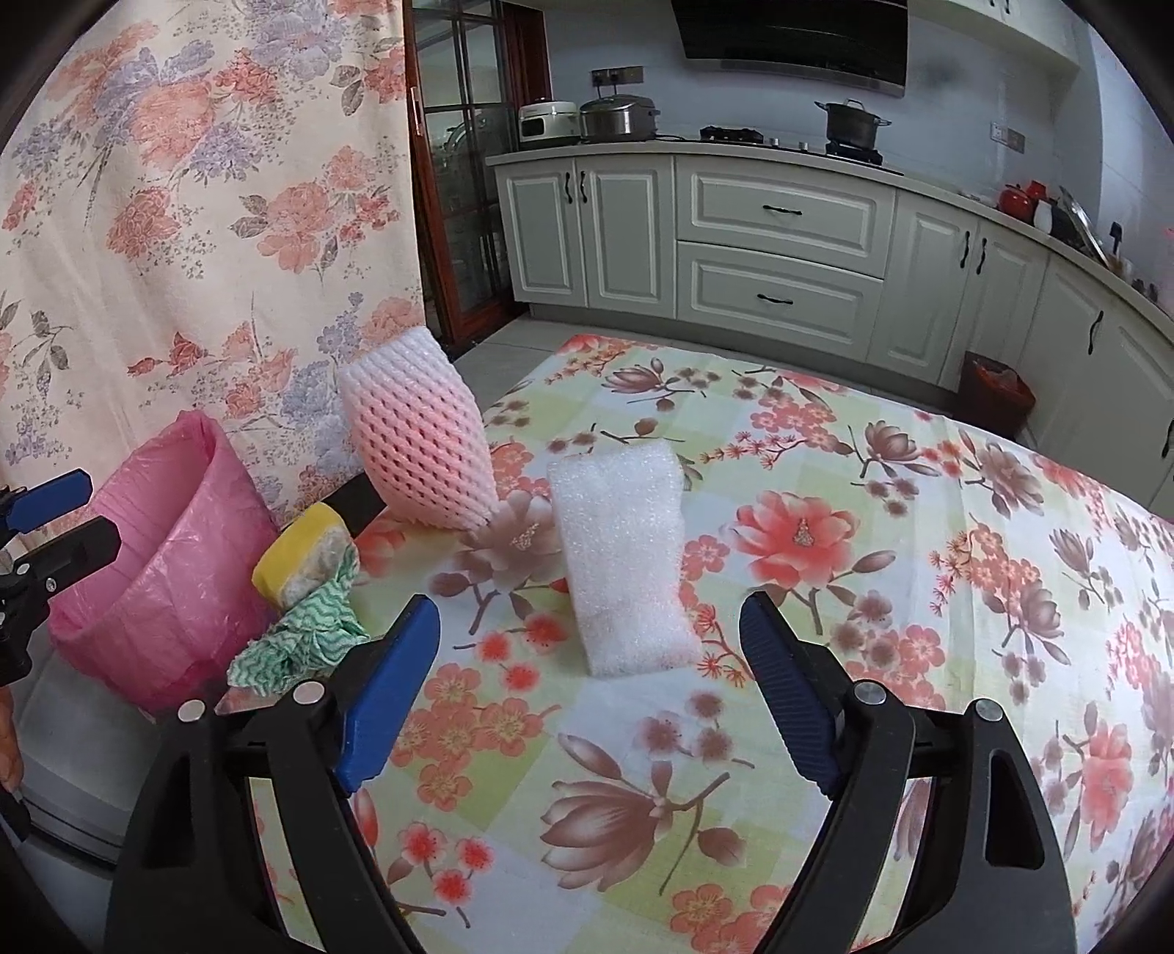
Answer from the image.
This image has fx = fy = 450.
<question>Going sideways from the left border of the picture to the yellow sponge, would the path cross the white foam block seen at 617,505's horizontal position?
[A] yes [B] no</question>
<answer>[B]</answer>
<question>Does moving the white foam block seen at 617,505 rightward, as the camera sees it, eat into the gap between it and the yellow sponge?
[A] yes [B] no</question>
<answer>[B]</answer>
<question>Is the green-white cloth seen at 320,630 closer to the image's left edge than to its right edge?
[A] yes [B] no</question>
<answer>[A]</answer>
